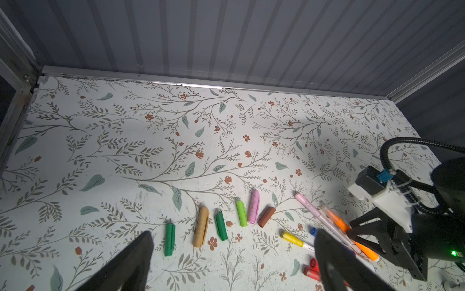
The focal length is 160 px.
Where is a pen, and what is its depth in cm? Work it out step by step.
Position in the image: (328, 223)
Opposite edges: (296, 194), (351, 245)
Apparent span = sqrt((351 - 296)^2 + (245 - 194)^2) = 75 px
True span ≈ 14.3 cm
Distance from the camera = focal length * true span / apparent span = 160 * 14.3 / 75 = 30.5 cm
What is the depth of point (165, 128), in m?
0.336
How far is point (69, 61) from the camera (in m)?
0.351
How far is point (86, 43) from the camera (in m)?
0.329
